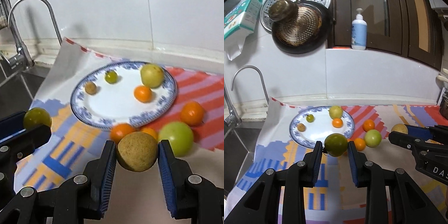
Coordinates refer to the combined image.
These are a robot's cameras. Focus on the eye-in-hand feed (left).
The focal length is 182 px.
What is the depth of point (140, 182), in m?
0.223
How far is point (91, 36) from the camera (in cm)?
50.0
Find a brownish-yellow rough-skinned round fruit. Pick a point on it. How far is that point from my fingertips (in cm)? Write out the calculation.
Where the fingertips would meet: pixel (138, 146), depth ≈ 12.9 cm
Brownish-yellow rough-skinned round fruit: pixel (137, 151), depth ≈ 10.4 cm
Ahead = object depth - fingertip depth = 10.4 - 12.9 = -2.5 cm
Right of the fingertips ≈ -0.1 cm
Down from the fingertips ≈ -0.4 cm
Total distance = √(ahead² + right² + down²) = √((-2.5)² + (-0.1)² + (-0.4)²) = 2.5 cm
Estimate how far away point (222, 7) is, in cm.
29.4
